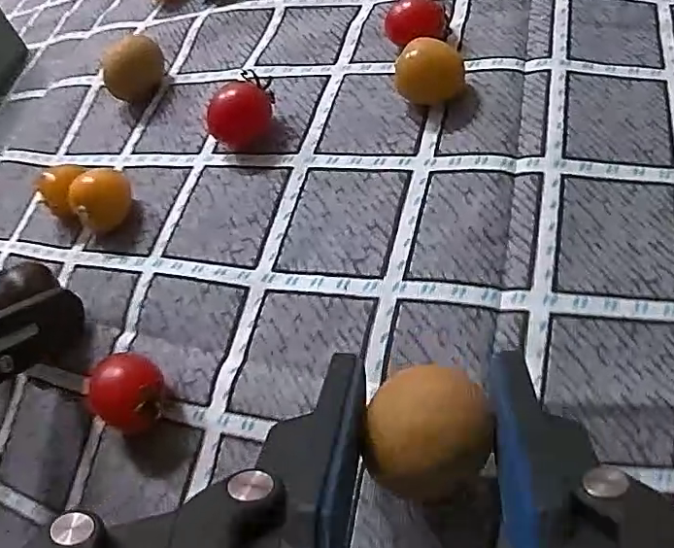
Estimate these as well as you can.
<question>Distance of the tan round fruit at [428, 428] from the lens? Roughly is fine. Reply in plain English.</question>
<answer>About 10 cm.</answer>
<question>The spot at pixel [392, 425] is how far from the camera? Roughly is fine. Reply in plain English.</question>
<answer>Depth: 10 cm.</answer>
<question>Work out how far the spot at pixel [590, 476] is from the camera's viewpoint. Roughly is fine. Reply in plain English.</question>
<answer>Approximately 7 cm.</answer>
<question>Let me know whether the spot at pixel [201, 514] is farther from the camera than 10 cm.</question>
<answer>nope</answer>
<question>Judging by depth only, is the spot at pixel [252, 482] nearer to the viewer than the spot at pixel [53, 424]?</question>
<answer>yep</answer>
